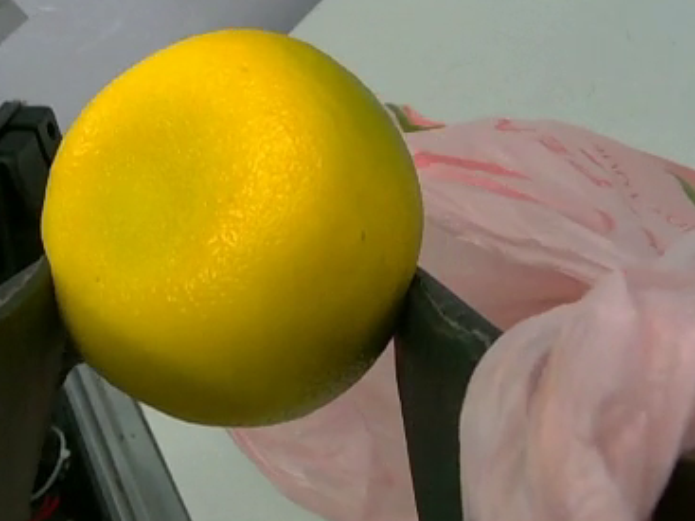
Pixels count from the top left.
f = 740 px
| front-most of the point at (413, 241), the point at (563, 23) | point at (413, 241) |
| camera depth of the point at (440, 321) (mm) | 117 |
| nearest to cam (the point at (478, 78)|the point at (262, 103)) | point at (262, 103) |
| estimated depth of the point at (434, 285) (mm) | 135 |
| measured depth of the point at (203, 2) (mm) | 844 |
